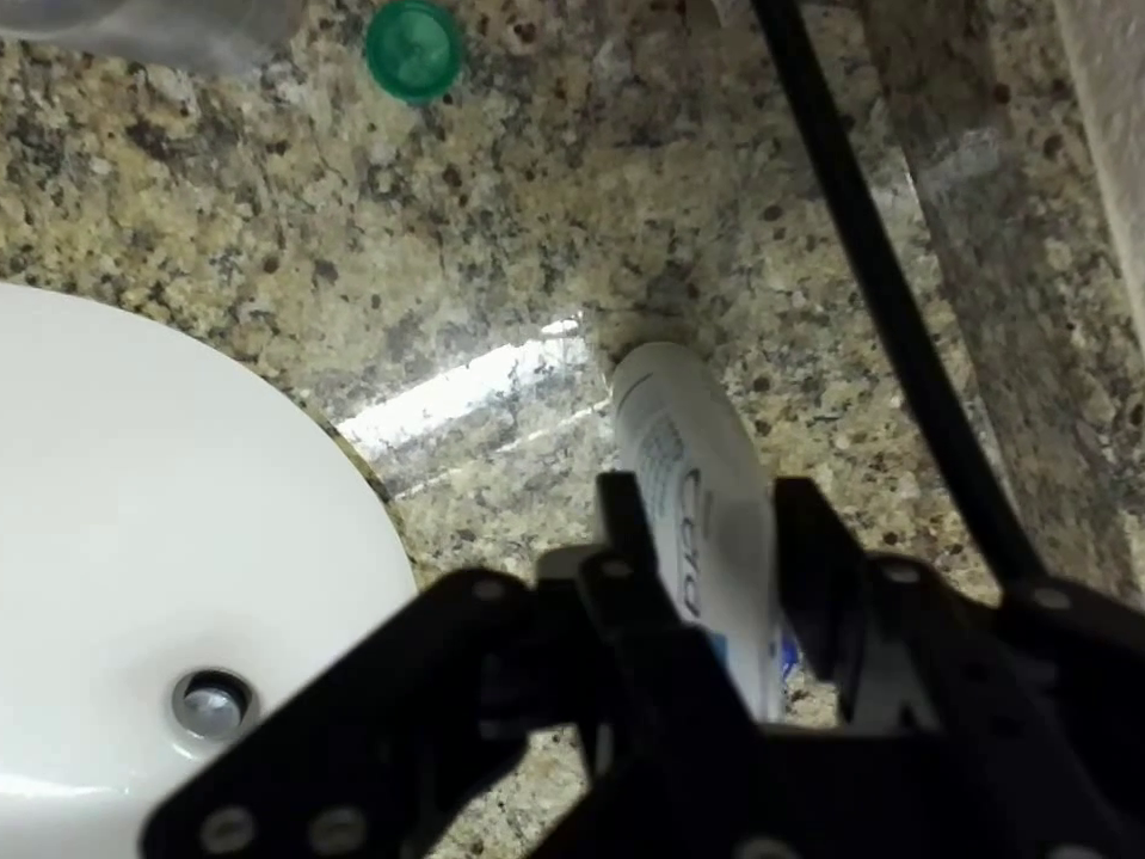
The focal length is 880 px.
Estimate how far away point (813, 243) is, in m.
0.311
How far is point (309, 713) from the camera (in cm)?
9.4
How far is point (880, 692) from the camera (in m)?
0.118
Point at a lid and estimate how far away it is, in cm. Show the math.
Pixel: (417, 78)
Opposite edges: (365, 50), (461, 50)
Apparent size = 461 - 365 = 96 px
Physical size ≈ 3.1 cm
Distance = focal length * physical size / apparent size = 880 * 3.1 / 96 = 28.4 cm
